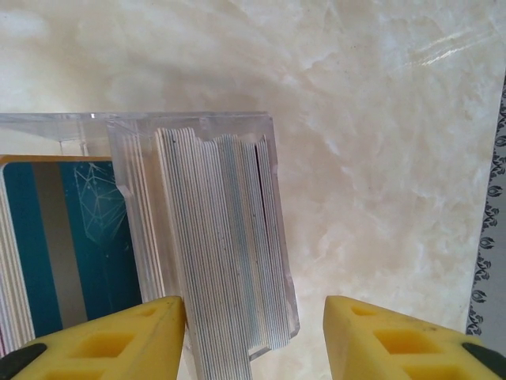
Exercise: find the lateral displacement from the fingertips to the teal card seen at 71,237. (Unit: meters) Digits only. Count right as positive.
-0.049
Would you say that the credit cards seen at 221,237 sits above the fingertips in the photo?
yes
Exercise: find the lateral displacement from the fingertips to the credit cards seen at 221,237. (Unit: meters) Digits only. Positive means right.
-0.010
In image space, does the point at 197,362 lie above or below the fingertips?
below
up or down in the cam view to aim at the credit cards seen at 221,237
up
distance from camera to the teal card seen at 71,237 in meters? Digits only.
0.082
